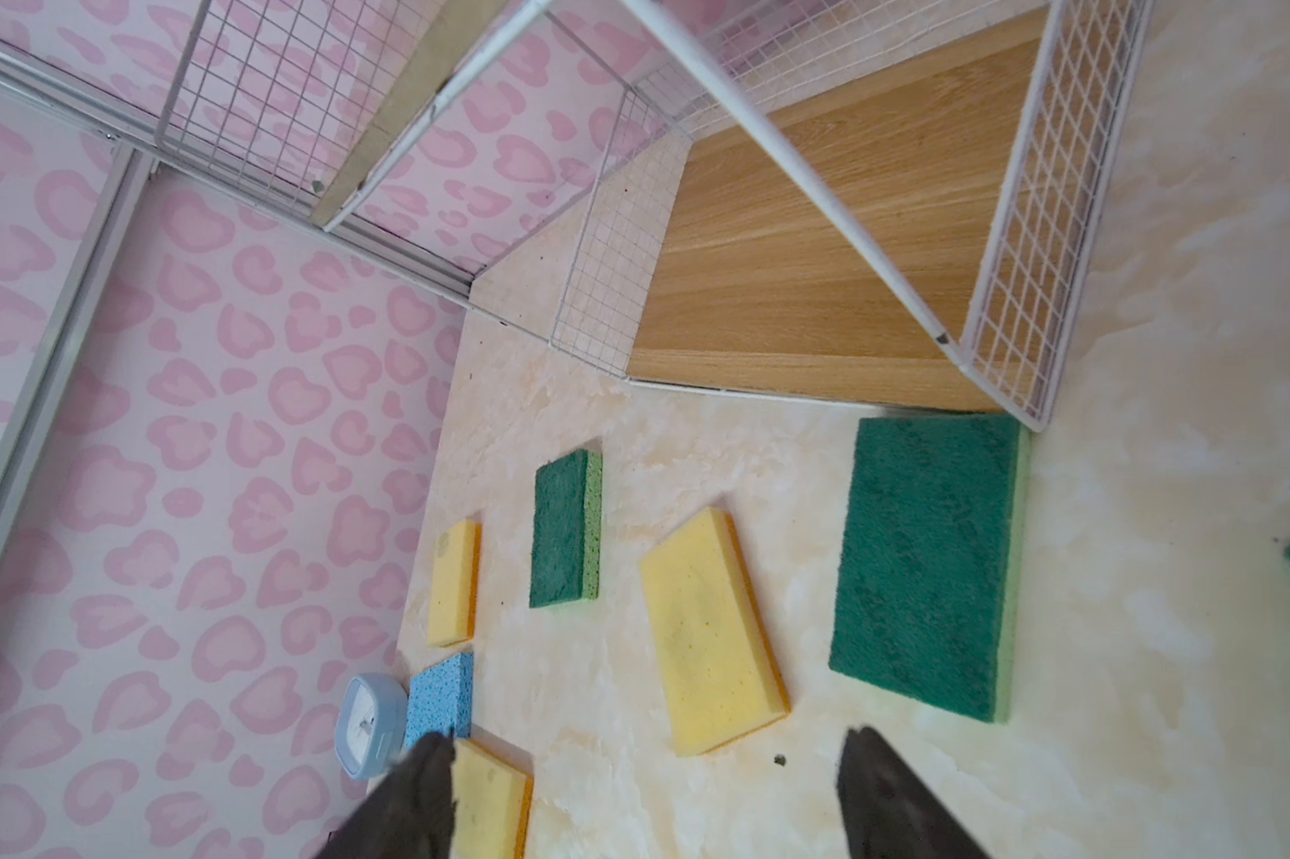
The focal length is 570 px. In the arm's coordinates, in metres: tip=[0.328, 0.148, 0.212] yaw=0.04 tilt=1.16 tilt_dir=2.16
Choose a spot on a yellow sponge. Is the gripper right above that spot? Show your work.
Yellow sponge: pixel (718, 673)
Spot straight below the gripper: (1048, 734)
Gap right in the image ~ -0.144 m
Gap up in the image ~ 0.027 m
Image right, in the arm's axes = (cos(yaw), sin(yaw)) = (cos(0.04), sin(0.04)) = (0.999, 0.040)
Image up, in the arm's axes = (-sin(yaw), cos(yaw)) = (-0.040, 0.999)
Move = gap right * image right + gap up * image up = -0.144 * (0.999, 0.040) + 0.027 * (-0.040, 0.999) = (-0.145, 0.021) m
New position = tip + move = (0.328, 0.148) + (-0.145, 0.021) = (0.183, 0.169) m
Length of the move = sqrt((-0.145)**2 + 0.021**2) = 0.147 m
Lined up (within 0.02 m)? 0.147 >= 0.02, so no
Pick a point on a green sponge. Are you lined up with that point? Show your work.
Green sponge: pixel (939, 470)
Spot straight below the gripper: (1048, 734)
Gap right in the image ~ -0.010 m
Gap up in the image ~ 0.098 m
Image right, in the arm's axes = (cos(yaw), sin(yaw)) = (cos(0.04), sin(0.04)) = (0.999, 0.040)
Image up, in the arm's axes = (-sin(yaw), cos(yaw)) = (-0.040, 0.999)
Move = gap right * image right + gap up * image up = -0.010 * (0.999, 0.040) + 0.098 * (-0.040, 0.999) = (-0.014, 0.098) m
New position = tip + move = (0.328, 0.148) + (-0.014, 0.098) = (0.314, 0.246) m
Length of the move = sqrt((-0.014)**2 + 0.098**2) = 0.099 m
Lined up (within 0.02 m)? 0.099 >= 0.02, so no
